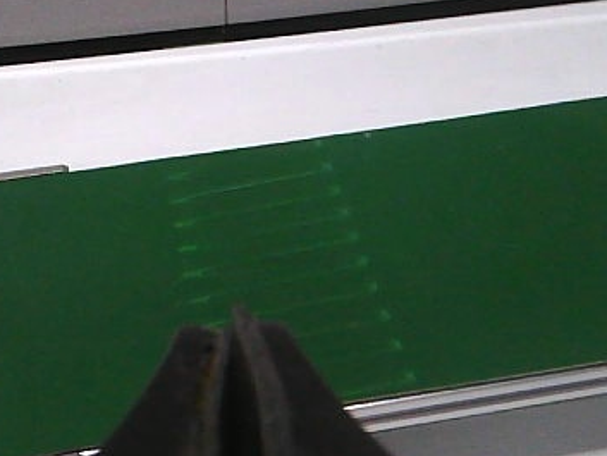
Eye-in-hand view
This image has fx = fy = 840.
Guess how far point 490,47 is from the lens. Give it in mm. 602
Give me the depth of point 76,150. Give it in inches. 20.3
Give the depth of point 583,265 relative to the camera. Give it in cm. 37.8
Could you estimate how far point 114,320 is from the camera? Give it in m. 0.348
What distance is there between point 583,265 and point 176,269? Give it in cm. 17.6
